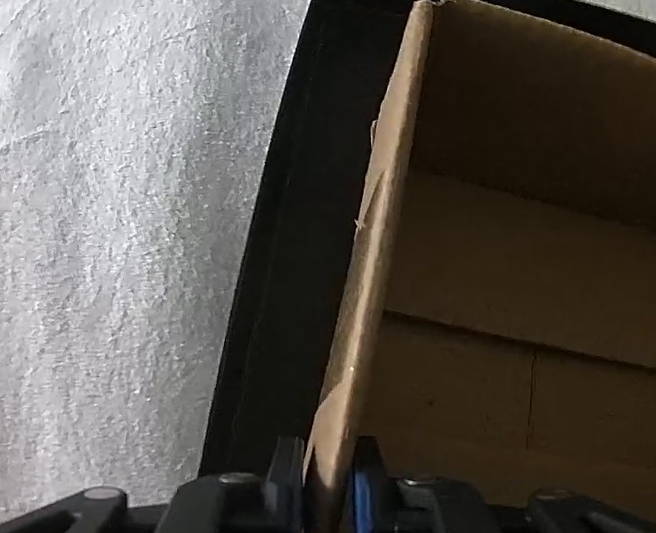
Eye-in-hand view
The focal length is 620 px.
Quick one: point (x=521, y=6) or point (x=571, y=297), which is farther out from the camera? point (x=521, y=6)
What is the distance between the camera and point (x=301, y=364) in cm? 22.4
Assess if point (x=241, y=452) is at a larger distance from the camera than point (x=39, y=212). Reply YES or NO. NO
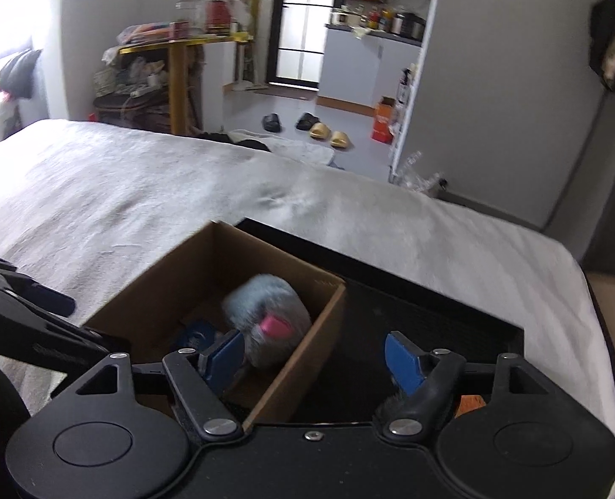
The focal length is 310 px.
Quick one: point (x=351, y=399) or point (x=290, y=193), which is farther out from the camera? point (x=290, y=193)
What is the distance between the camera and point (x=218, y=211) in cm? 49.7
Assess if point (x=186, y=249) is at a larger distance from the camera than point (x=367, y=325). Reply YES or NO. NO
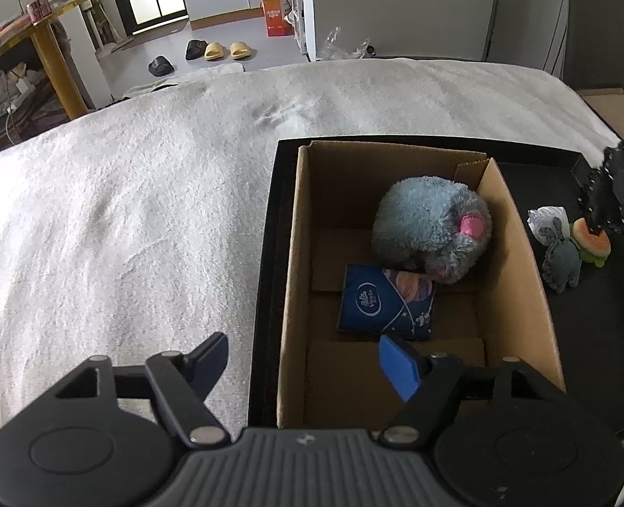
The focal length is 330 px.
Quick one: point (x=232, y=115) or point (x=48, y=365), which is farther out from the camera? point (x=232, y=115)
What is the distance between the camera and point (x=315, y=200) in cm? 27.0
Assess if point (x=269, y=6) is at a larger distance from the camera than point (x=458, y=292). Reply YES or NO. YES
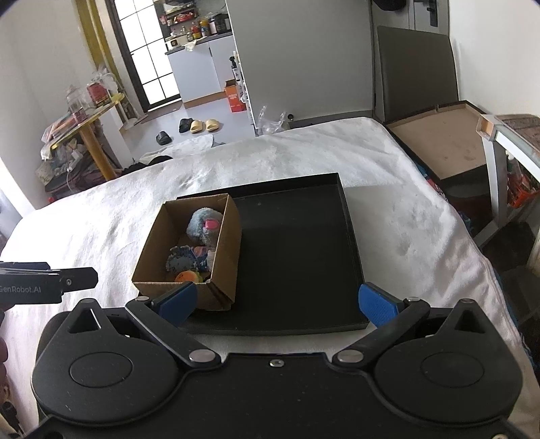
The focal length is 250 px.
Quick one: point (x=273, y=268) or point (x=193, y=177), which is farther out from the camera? point (x=193, y=177)
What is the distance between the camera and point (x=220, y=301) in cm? 36.3
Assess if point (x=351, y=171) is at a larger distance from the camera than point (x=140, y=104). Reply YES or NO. NO
